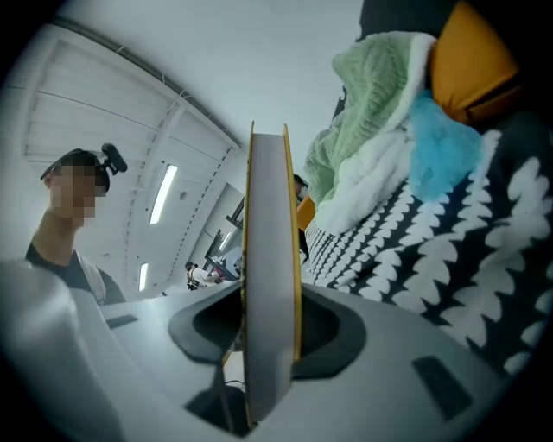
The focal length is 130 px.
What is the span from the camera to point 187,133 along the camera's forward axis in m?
1.730

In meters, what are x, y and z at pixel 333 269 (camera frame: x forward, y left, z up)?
(0.261, -0.133, -0.105)

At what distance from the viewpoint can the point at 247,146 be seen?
111.85 inches

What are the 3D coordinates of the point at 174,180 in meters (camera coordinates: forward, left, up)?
(2.137, 1.907, 0.801)

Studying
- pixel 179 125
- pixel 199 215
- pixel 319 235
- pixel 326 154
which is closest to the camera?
pixel 326 154

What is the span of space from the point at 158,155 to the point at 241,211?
2317 mm

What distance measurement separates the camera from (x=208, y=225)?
3702 mm

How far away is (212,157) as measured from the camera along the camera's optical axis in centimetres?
262.7

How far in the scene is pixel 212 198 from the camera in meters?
3.298

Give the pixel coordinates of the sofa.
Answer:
(449, 250)

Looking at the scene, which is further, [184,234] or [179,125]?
[184,234]

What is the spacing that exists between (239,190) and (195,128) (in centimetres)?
167.3

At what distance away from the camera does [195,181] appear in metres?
2.677

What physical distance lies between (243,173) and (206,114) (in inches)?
61.05

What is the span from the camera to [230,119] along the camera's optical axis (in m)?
1.587

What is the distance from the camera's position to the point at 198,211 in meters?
3.408

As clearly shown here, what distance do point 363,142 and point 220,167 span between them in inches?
137.50

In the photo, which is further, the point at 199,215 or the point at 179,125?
the point at 199,215
